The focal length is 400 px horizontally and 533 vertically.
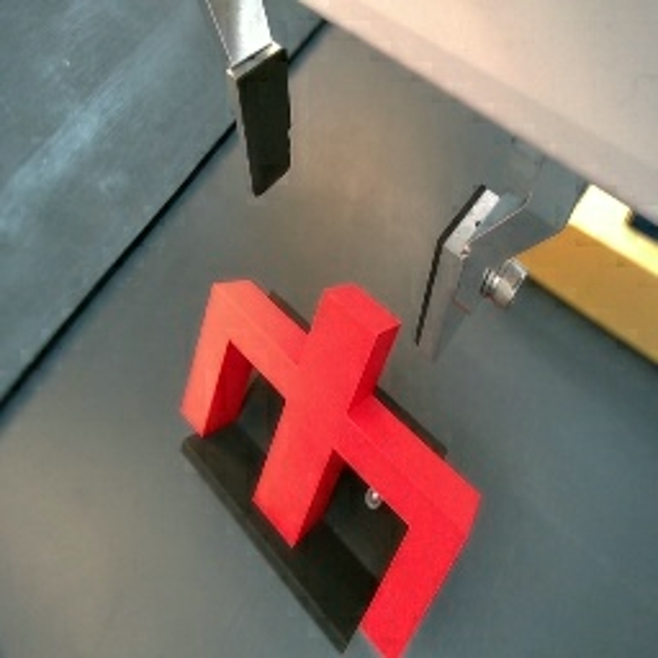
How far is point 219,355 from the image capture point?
0.733 feet

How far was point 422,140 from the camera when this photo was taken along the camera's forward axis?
32.8 cm

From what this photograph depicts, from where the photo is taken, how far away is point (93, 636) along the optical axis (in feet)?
0.777

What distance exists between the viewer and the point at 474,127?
325 millimetres

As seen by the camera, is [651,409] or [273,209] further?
[273,209]

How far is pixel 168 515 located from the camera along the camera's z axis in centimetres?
25.5

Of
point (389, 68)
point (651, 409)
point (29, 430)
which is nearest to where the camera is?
point (651, 409)

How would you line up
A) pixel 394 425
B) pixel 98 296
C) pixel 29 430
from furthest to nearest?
pixel 98 296, pixel 29 430, pixel 394 425

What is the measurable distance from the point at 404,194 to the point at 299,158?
93 millimetres

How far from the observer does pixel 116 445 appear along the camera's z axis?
27.6 centimetres

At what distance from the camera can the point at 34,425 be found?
0.291 meters

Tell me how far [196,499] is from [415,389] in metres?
0.150

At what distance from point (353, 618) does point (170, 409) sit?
0.161 m

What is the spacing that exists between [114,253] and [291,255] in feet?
0.467

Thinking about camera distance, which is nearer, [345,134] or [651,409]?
[651,409]

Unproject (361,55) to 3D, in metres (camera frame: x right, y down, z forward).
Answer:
(0.037, -0.192, 0.373)

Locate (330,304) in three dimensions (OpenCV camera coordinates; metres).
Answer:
(0.004, -0.008, 0.183)

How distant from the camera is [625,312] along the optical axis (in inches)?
9.17

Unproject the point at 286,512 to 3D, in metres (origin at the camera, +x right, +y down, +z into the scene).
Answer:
(-0.018, 0.072, 0.208)

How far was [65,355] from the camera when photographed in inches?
12.07

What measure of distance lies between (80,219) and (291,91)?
0.650ft

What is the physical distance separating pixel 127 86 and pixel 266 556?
0.948 feet

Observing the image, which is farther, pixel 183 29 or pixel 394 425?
pixel 183 29
